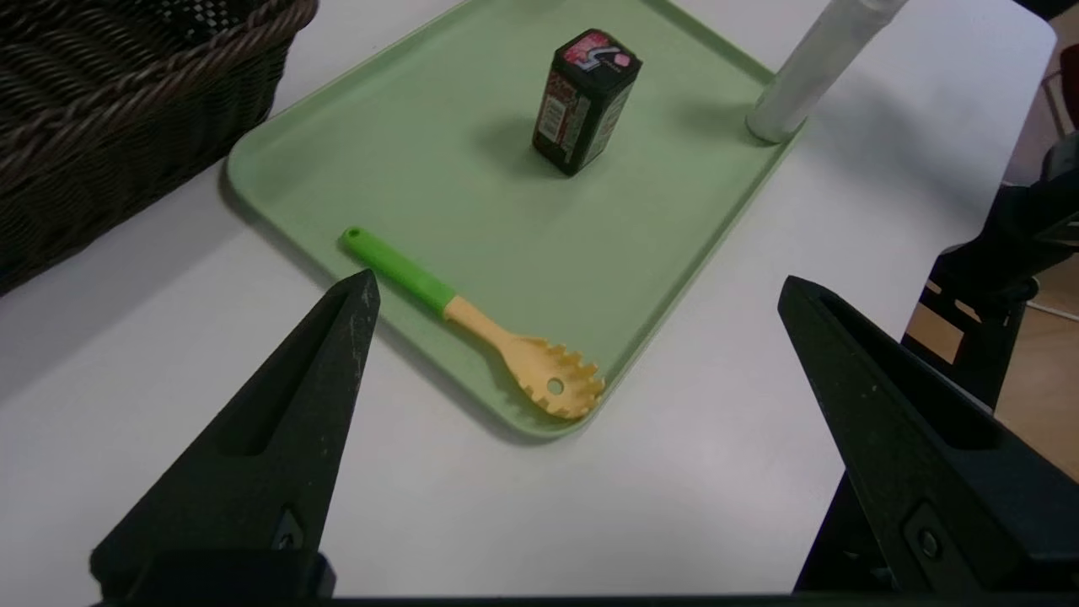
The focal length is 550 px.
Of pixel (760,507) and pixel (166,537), pixel (760,507) is lower.
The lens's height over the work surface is 11.6 inches.
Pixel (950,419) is 8.9 inches above the work surface.
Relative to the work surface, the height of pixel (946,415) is 8.8 inches.
